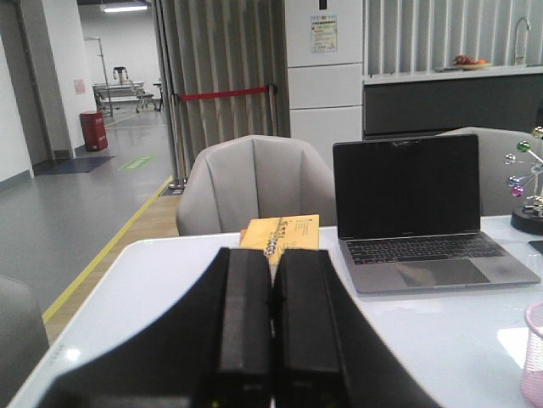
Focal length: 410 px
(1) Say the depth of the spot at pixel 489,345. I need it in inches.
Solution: 22.1 in
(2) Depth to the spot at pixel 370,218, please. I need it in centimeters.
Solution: 88.4 cm
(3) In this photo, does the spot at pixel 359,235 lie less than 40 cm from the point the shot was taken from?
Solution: no
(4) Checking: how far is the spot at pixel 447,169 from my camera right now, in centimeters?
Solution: 87.0 cm
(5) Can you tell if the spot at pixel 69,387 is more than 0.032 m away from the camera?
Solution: yes
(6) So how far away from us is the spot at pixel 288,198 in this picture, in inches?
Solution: 49.6 in
